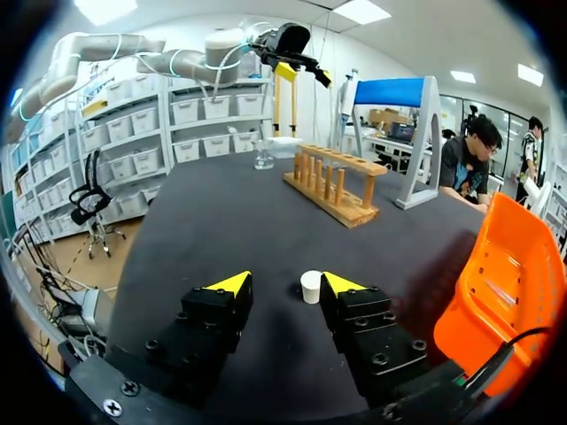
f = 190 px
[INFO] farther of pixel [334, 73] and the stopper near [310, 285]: pixel [334, 73]
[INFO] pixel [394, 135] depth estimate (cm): 192
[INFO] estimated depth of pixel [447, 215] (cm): 27
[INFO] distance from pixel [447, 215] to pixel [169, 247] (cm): 49
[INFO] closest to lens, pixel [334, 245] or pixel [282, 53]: pixel [334, 245]
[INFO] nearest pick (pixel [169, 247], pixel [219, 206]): pixel [169, 247]
